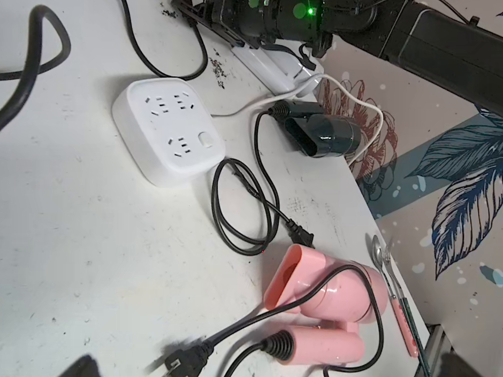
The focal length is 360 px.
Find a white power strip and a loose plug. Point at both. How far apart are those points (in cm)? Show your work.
White power strip: pixel (169, 129), depth ≈ 33.7 cm
Loose plug: pixel (180, 369), depth ≈ 26.3 cm
Offset in the image plane ≈ 17.4 cm
Depth offset = 33.7 − 26.3 = 7.4 cm
Straight-line distance = √(offset in the image plane² + depth offset²) = √(17.4² + 7.4²) = 18.9 cm
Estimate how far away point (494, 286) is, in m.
0.636
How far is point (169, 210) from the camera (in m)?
0.335
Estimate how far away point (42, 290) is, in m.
0.231
